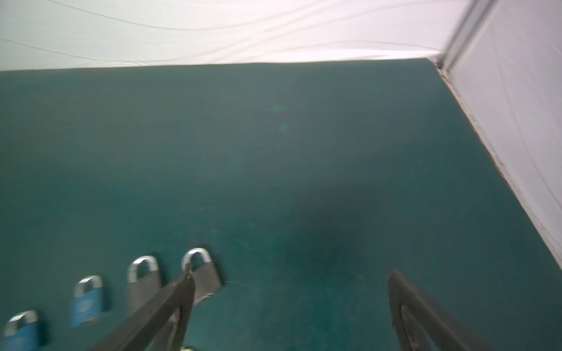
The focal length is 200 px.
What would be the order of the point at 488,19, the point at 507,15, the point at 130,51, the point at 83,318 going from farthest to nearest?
1. the point at 130,51
2. the point at 488,19
3. the point at 507,15
4. the point at 83,318

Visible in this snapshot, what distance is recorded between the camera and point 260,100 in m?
0.360

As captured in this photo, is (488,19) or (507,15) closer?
(507,15)

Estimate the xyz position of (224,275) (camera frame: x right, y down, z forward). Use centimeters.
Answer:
(-7.3, 10.9, 21.5)

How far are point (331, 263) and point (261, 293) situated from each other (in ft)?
0.263

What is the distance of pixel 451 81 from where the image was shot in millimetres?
418

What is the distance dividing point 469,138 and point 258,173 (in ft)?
1.048

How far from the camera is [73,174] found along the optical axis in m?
0.290

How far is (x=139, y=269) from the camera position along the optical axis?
22.2 centimetres

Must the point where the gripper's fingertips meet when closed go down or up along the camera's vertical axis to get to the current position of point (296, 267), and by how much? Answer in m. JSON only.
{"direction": "down", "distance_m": 0.050}

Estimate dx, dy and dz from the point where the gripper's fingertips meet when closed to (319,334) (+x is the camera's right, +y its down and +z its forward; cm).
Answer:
(2.7, 9.6, 9.3)

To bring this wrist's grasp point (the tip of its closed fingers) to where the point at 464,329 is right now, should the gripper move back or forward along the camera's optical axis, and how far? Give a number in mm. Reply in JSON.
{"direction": "back", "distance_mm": 37}

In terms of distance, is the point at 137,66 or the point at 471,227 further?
the point at 137,66

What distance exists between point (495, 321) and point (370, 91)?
325 mm

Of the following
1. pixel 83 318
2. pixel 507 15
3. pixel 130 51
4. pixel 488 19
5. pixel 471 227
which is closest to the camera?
pixel 83 318

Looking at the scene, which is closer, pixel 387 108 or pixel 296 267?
pixel 296 267

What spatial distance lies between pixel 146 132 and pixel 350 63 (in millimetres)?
400

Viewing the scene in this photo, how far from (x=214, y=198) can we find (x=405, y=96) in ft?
1.157

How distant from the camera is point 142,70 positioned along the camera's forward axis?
1.379ft

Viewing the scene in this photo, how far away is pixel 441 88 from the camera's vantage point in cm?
35.8

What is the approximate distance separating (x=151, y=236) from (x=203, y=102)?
226 mm

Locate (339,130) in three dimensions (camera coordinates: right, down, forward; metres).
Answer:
(0.077, -0.057, 0.316)

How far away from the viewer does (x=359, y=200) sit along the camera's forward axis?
255mm

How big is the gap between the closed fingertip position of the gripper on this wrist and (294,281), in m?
0.132

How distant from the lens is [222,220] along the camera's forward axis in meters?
0.247

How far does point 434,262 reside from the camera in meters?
0.215

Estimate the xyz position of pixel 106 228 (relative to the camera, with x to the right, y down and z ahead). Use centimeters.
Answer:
(-23.3, 7.0, 24.7)
